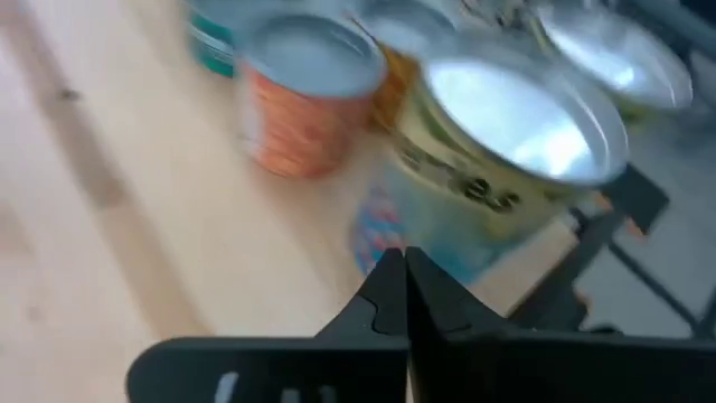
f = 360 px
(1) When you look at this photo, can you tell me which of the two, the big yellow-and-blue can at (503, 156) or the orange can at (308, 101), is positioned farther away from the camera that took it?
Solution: the orange can
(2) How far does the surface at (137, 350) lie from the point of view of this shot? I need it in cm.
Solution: approximately 25.8 centimeters
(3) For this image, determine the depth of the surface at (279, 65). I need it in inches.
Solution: approximately 6.4 inches
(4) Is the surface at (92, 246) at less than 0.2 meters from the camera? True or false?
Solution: false
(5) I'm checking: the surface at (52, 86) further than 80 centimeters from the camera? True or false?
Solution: false
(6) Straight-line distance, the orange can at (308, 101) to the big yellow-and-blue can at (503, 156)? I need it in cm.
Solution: approximately 9.1 centimeters
